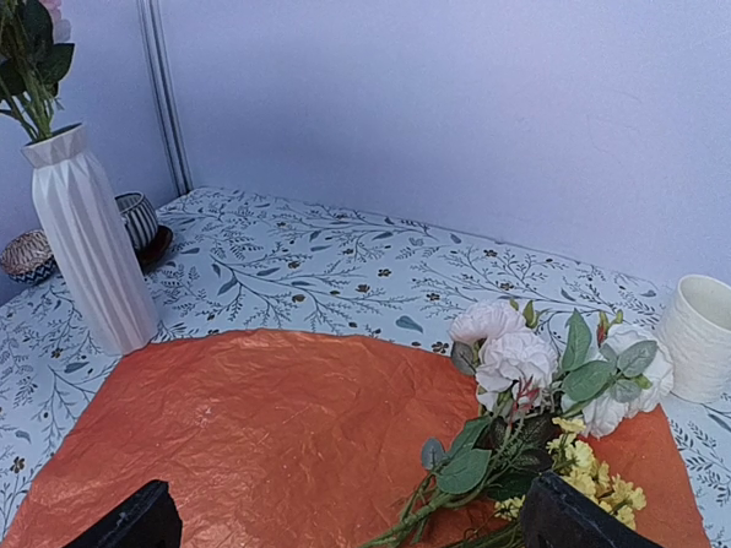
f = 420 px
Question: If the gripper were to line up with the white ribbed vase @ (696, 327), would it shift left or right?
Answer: Right, as far as I can tell.

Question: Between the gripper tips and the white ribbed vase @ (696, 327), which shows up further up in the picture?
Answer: The white ribbed vase @ (696, 327) is further up in the picture.

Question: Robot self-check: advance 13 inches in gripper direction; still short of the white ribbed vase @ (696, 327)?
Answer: Nope

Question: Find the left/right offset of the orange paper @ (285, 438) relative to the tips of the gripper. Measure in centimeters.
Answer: From here, 4.5 centimeters left.

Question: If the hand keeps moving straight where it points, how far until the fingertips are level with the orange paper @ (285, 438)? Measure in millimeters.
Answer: That'd be 159 millimeters.

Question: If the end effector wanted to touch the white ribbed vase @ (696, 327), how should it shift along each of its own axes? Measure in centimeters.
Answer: Move the gripper 29.5 centimeters right, 5.2 centimeters down and 16.3 centimeters forward.

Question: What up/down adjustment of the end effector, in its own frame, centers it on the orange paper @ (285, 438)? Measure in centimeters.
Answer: The gripper's vertical error to the orange paper @ (285, 438), expressed in its own frame, is 13.6 centimeters down.

